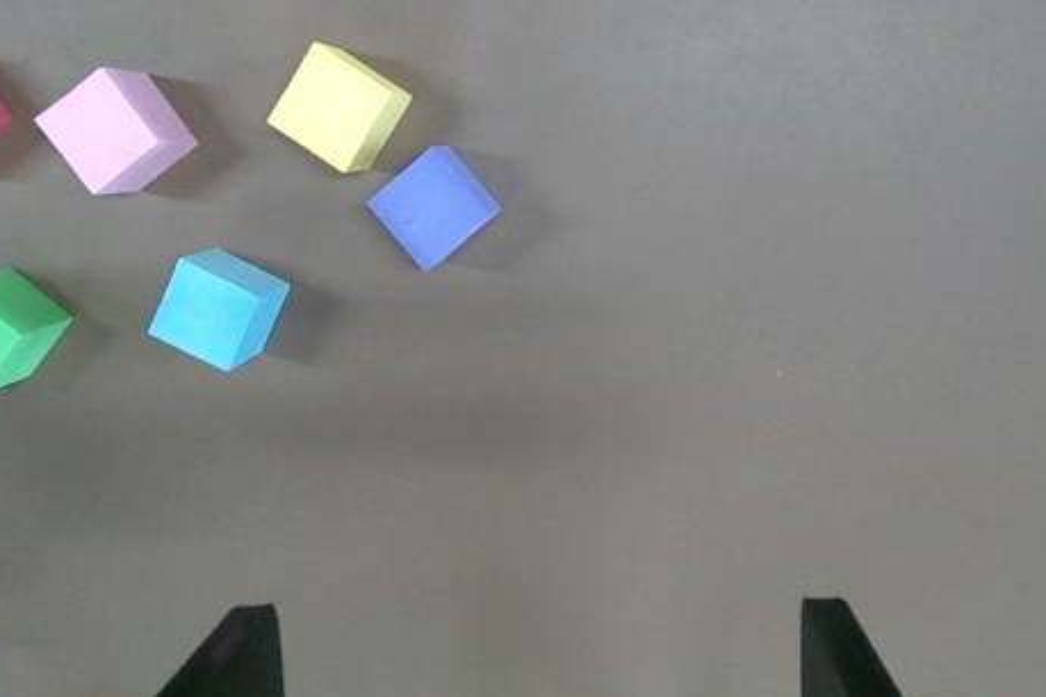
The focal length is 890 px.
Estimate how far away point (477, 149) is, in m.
0.634
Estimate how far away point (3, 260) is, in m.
0.657
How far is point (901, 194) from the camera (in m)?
0.631
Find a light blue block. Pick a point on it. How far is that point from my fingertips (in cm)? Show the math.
Where the fingertips would meet: pixel (542, 615), depth: about 16.4 cm
Light blue block: pixel (222, 304), depth: about 59.9 cm
Ahead = object depth - fingertip depth = 59.9 - 16.4 = 43.5 cm
Right of the fingertips: about -24.6 cm
Down from the fingertips: about -5.4 cm
Distance = sqrt(ahead^2 + right^2 + down^2) = sqrt(43.5^2 + (-24.6)^2 + (-5.4)^2) = 50.3 cm
